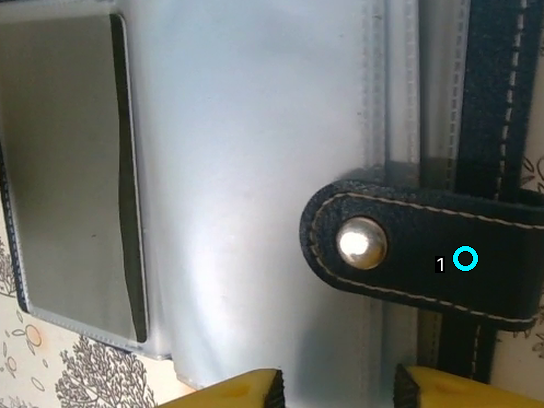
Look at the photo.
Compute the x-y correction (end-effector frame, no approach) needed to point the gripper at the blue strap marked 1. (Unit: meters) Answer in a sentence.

Move the gripper 0.020 meters right and 0.037 meters up.

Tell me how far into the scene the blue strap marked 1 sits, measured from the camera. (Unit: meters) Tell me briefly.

Maybe 0.071 meters.

